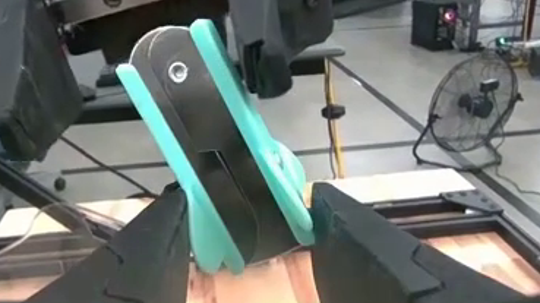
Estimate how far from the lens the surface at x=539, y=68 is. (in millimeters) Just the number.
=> 3941
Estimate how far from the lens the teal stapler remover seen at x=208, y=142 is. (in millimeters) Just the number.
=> 101
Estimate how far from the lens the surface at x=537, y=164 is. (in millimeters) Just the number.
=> 2729
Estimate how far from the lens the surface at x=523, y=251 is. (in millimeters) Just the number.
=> 645
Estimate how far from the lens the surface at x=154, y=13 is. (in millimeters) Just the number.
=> 161
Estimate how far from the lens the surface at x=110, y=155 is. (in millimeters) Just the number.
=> 2927
